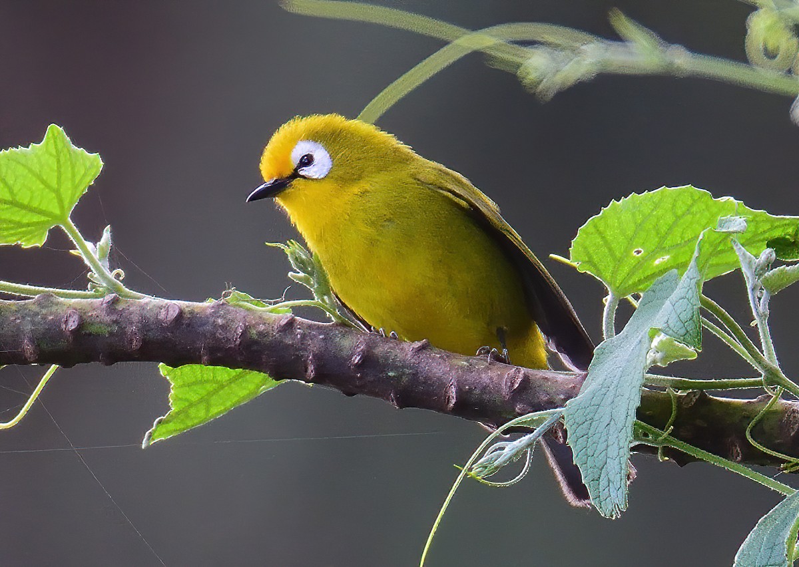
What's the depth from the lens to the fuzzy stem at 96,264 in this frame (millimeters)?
Estimated at 330 millimeters.
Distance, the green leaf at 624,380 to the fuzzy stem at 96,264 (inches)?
The distance is about 5.4 inches.
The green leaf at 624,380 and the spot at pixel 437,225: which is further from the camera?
The spot at pixel 437,225.
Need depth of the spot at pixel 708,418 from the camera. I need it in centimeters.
30.7 centimeters, roughly.
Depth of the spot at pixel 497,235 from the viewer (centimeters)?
Approximately 42.9 centimeters.
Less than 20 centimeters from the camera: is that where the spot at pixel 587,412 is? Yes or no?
no
